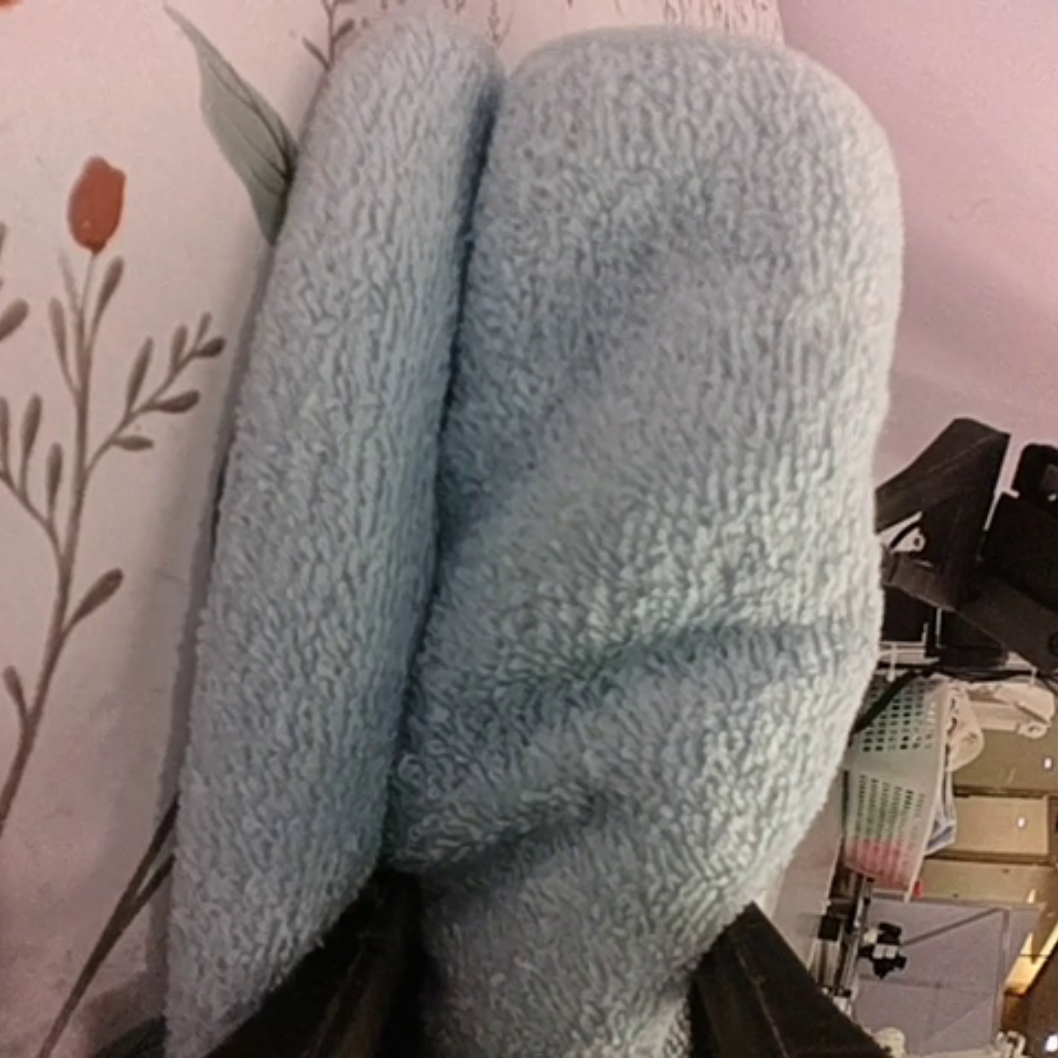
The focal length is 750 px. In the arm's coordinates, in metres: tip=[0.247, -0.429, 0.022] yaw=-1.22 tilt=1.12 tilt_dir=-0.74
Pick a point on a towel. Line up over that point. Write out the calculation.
Towel: pixel (322, 556)
Going straight down, the gripper lands at: (411, 859)
Offset right in the picture ≈ -0.027 m
Offset up in the picture ≈ 0.048 m
Picture right, in the arm's axes = (cos(yaw), sin(yaw)) = (cos(-1.22), sin(-1.22)) = (0.344, -0.939)
Picture up, in the arm's axes = (-sin(yaw), cos(yaw)) = (0.939, 0.344)
Move = offset right · picture right + offset up · picture up = -0.027 · (0.344, -0.939) + 0.048 · (0.939, 0.344) = (0.036, 0.042) m
New position = tip + move = (0.247, -0.429) + (0.036, 0.042) = (0.283, -0.387) m
Distance to move = √(0.036² + 0.042²) = 0.055 m
Lined up before moving (within 0.02 m)? 0.055 ≥ 0.02, so no
